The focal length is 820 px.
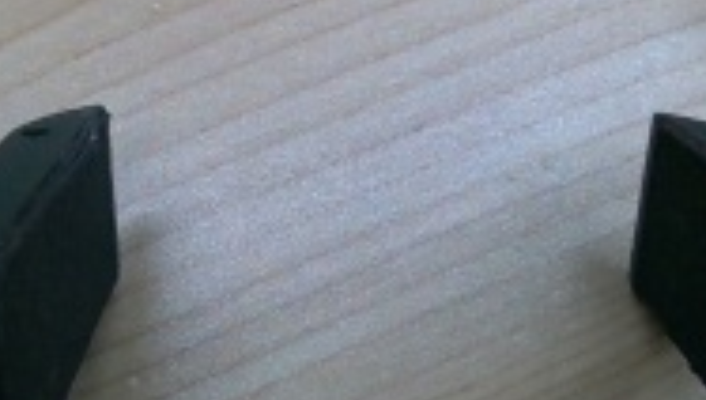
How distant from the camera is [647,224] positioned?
96 millimetres

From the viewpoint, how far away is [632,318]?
11.0cm

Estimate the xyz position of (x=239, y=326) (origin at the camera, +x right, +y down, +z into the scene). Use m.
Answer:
(-0.015, 0.016, 0.105)

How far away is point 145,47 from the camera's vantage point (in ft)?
0.40

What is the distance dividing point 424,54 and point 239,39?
0.03m

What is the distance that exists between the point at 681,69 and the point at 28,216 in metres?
0.10

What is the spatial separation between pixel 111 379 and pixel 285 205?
31 millimetres

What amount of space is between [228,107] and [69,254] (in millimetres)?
46

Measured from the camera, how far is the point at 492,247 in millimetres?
112

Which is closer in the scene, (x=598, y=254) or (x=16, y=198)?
(x=16, y=198)

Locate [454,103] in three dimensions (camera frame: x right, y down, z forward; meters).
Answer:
(0.015, -0.014, 0.121)

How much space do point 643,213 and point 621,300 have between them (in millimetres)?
19

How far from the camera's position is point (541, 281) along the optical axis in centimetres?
11.1

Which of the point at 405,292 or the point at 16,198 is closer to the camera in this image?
the point at 16,198

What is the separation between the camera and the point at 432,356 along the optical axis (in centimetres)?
10.6

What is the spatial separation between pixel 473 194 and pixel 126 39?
0.06 m

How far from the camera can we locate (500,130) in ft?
0.39

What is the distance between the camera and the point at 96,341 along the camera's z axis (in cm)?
10.4

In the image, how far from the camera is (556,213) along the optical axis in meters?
0.12

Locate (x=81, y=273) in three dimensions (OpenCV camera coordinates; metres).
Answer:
(-0.027, 0.007, 0.081)
